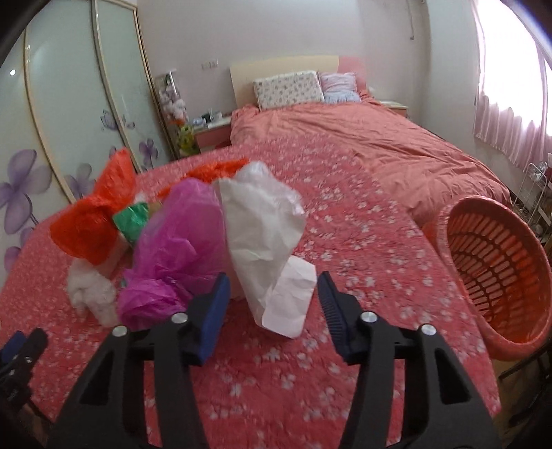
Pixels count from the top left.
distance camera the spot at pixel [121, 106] Around 119.5 cm
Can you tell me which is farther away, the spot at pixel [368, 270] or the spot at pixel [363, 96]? The spot at pixel [363, 96]
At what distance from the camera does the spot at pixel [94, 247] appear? Around 19.1 cm
